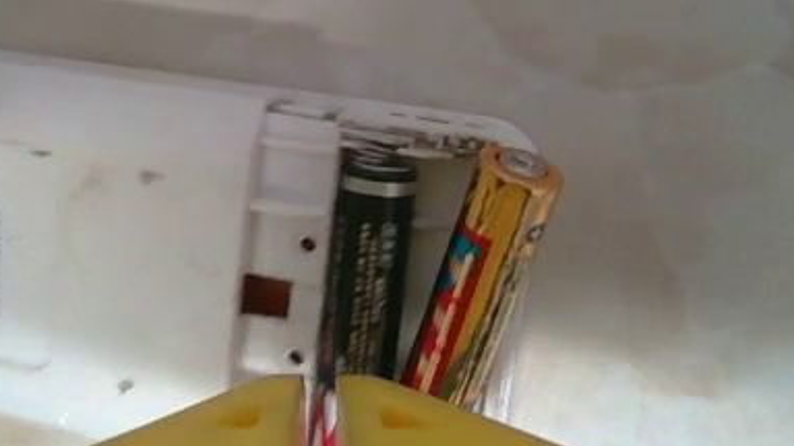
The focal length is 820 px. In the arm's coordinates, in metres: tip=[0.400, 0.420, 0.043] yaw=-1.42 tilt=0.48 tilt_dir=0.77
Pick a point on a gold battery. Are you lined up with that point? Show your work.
Gold battery: at (515, 186)
Where the gripper would land: (351, 370)
Error right in the picture: about 0.021 m
Error up in the picture: about 0.026 m
Picture right, in the arm's axes = (cos(yaw), sin(yaw)) = (cos(-1.42), sin(-1.42)) = (0.150, -0.989)
Picture up, in the arm's axes = (-sin(yaw), cos(yaw)) = (0.989, 0.150)
Move = error right * picture right + error up * picture up = 0.021 * (0.150, -0.989) + 0.026 * (0.989, 0.150) = (0.029, -0.017) m
Goal = tip + move = (0.400, 0.420) + (0.029, -0.017) = (0.429, 0.403) m
Distance to move = sqrt(0.029^2 + (-0.017)^2) = 0.034 m
Lined up (within 0.02 m)? 0.034 >= 0.02, so no
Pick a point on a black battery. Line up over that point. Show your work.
Black battery: at (379, 182)
Where the gripper would land: (351, 370)
Error right in the picture: about 0.004 m
Error up in the picture: about 0.025 m
Picture right, in the arm's axes = (cos(yaw), sin(yaw)) = (cos(-1.42), sin(-1.42)) = (0.150, -0.989)
Picture up, in the arm's axes = (-sin(yaw), cos(yaw)) = (0.989, 0.150)
Move = error right * picture right + error up * picture up = 0.004 * (0.150, -0.989) + 0.025 * (0.989, 0.150) = (0.025, 0.000) m
Goal = tip + move = (0.400, 0.420) + (0.025, 0.000) = (0.425, 0.420) m
Distance to move = sqrt(0.025^2 + 0.000^2) = 0.025 m
Lined up already (within 0.02 m)? 0.025 >= 0.02, so no
